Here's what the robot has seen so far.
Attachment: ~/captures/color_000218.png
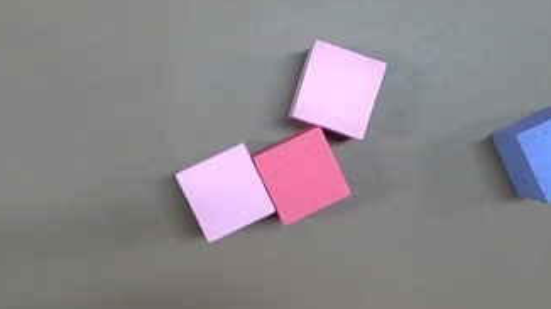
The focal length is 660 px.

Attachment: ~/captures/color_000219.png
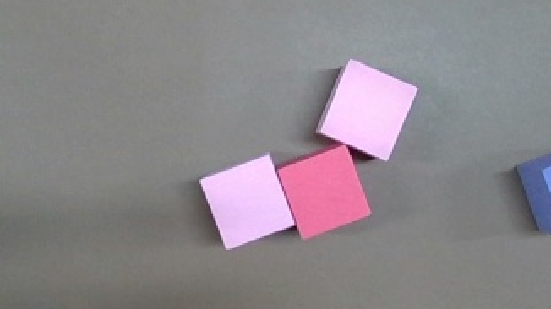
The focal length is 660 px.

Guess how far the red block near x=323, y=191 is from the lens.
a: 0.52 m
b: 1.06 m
a
